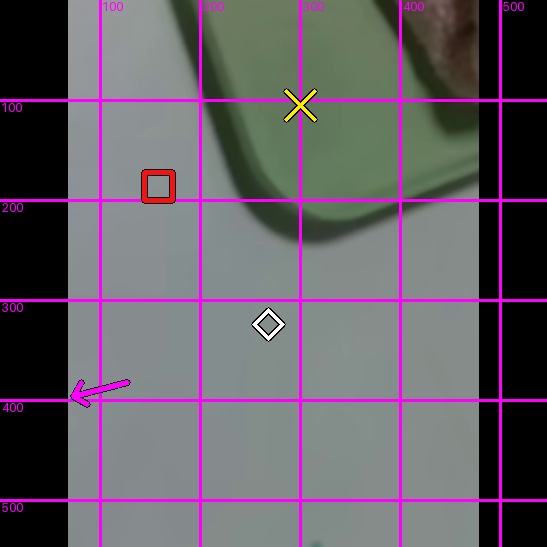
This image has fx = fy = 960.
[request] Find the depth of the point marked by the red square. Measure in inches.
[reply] 11.5
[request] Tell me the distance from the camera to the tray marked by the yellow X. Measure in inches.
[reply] 12.4
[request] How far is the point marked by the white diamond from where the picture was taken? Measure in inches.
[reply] 11.9
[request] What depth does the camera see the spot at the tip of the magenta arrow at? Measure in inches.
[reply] 10.7
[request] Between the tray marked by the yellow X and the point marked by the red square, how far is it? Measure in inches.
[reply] 2.2
